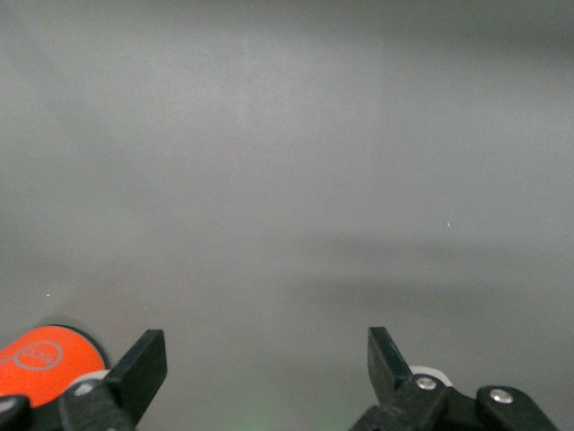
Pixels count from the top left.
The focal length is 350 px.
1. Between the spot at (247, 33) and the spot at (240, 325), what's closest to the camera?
spot at (247, 33)
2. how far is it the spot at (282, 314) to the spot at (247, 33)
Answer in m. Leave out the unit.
0.465
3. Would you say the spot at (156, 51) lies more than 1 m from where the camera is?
Nope.
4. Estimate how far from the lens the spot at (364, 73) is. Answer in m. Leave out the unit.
0.530
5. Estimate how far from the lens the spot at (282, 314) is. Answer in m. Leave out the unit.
0.618
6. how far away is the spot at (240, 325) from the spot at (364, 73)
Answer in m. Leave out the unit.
0.472
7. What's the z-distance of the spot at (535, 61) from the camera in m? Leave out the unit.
0.512
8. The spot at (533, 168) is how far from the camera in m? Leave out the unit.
0.541
